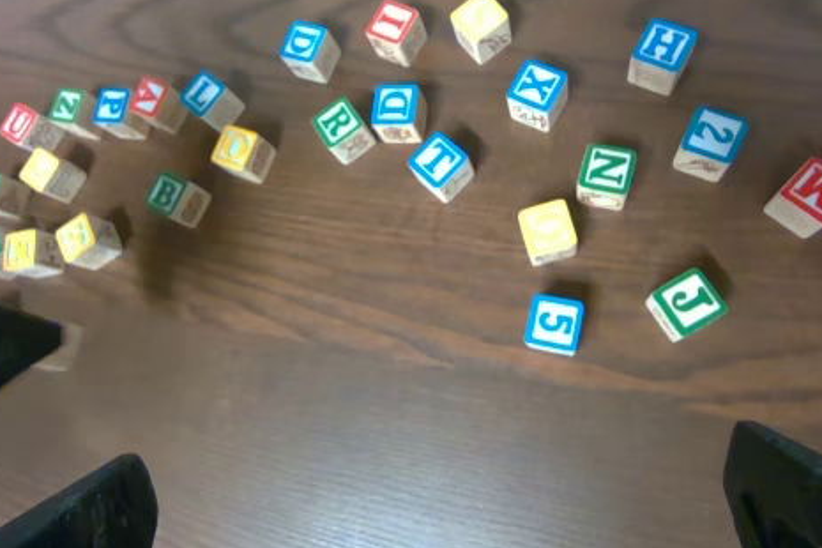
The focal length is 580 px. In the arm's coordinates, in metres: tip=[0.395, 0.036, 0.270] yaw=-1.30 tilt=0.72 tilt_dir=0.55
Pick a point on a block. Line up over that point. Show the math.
Block: pixel (817, 193)
Spot straight below the gripper: (526, 445)
Error right in the image ≈ 0.168 m
Error up in the image ≈ 0.138 m
Image right, in the arm's axes = (cos(yaw), sin(yaw)) = (cos(-1.30), sin(-1.30)) = (0.267, -0.964)
Image up, in the arm's axes = (-sin(yaw), cos(yaw)) = (0.964, 0.267)
Move = error right × image right + error up × image up = 0.168 × (0.267, -0.964) + 0.138 × (0.964, 0.267) = (0.178, -0.125) m
Target = tip + move = (0.395, 0.036) + (0.178, -0.125) = (0.573, -0.089) m
Length of the move = √(0.178² + (-0.125)²) = 0.218 m
Lined up before moving (within 0.02 m)? 0.218 ≥ 0.02, so no
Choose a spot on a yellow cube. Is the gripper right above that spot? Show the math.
Yellow cube: pixel (545, 218)
Spot straight below the gripper: (526, 445)
Error right in the image ≈ 0.019 m
Error up in the image ≈ 0.135 m
Image right, in the arm's axes = (cos(yaw), sin(yaw)) = (cos(-1.30), sin(-1.30)) = (0.267, -0.964)
Image up, in the arm's axes = (-sin(yaw), cos(yaw)) = (0.964, 0.267)
Move = error right × image right + error up × image up = 0.019 × (0.267, -0.964) + 0.135 × (0.964, 0.267) = (0.135, 0.018) m
Target = tip + move = (0.395, 0.036) + (0.135, 0.018) = (0.530, 0.054) m
Length of the move = √(0.135² + 0.018²) = 0.136 m
Lined up (within 0.02 m)? 0.136 ≥ 0.02, so no
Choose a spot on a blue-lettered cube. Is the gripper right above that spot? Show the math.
Blue-lettered cube: pixel (554, 331)
Spot straight below the gripper: (526, 445)
Error right in the image ≈ 0.020 m
Error up in the image ≈ 0.066 m
Image right, in the arm's axes = (cos(yaw), sin(yaw)) = (cos(-1.30), sin(-1.30)) = (0.267, -0.964)
Image up, in the arm's axes = (-sin(yaw), cos(yaw)) = (0.964, 0.267)
Move = error right × image right + error up × image up = 0.020 × (0.267, -0.964) + 0.066 × (0.964, 0.267) = (0.069, -0.002) m
Target = tip + move = (0.395, 0.036) + (0.069, -0.002) = (0.464, 0.034) m
Length of the move = √(0.069² + (-0.002)²) = 0.069 m
Lined up (within 0.02 m)? 0.069 ≥ 0.02, so no
